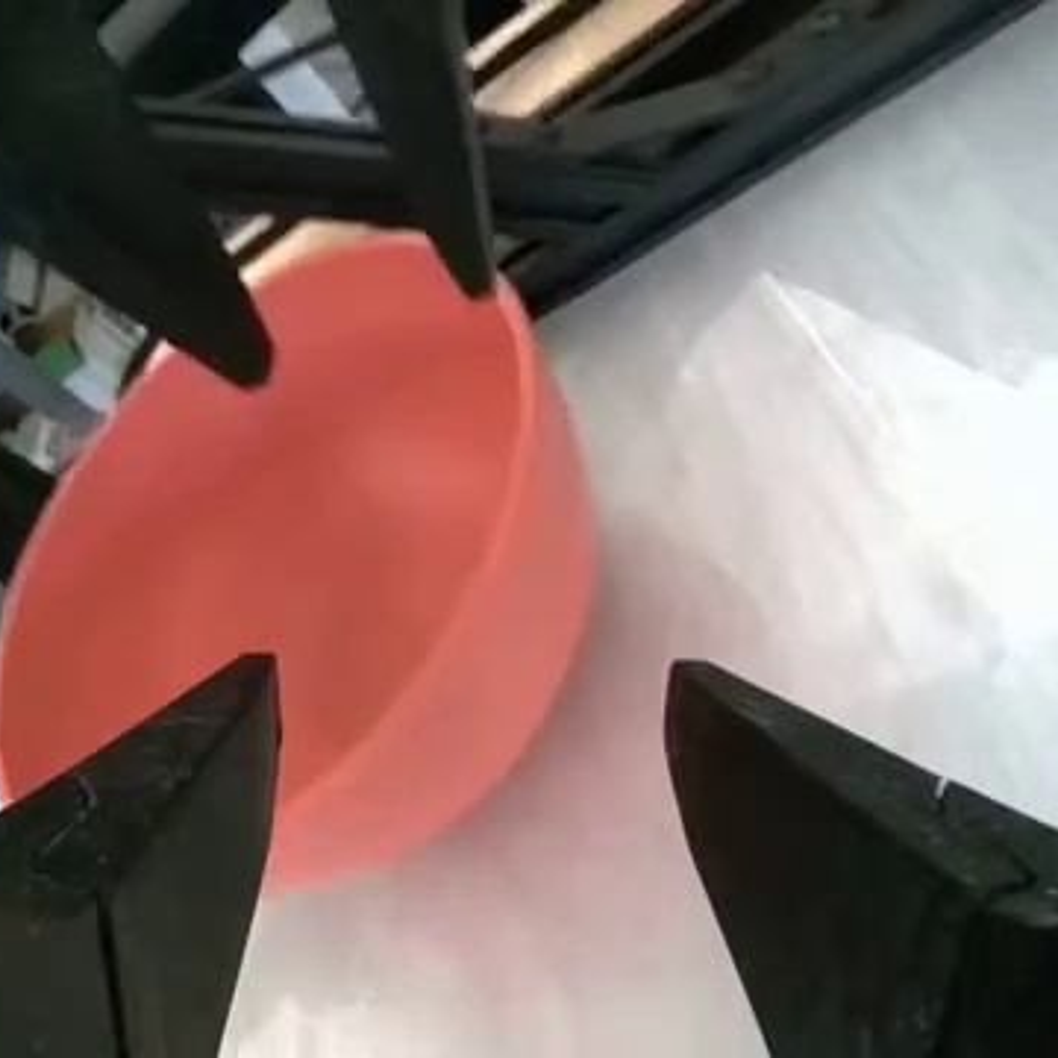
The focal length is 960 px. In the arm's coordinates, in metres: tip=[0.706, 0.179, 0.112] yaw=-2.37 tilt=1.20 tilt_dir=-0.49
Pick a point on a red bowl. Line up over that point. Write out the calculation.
Red bowl: pixel (321, 589)
Going straight down, the gripper lands at: (826, 955)
Gap right in the picture: about -0.091 m
Gap up in the picture: about 0.104 m
Picture right, in the arm's axes = (cos(yaw), sin(yaw)) = (cos(-2.37), sin(-2.37)) = (-0.717, -0.697)
Picture up, in the arm's axes = (-sin(yaw), cos(yaw)) = (0.697, -0.717)
Move = gap right * picture right + gap up * picture up = -0.091 * (-0.717, -0.697) + 0.104 * (0.697, -0.717) = (0.138, -0.011) m
Target = tip + move = (0.706, 0.179) + (0.138, -0.011) = (0.844, 0.168) m
Distance to move = sqrt(0.138^2 + (-0.011)^2) = 0.138 m
Already lined up (within 0.02 m)? 0.138 >= 0.02, so no
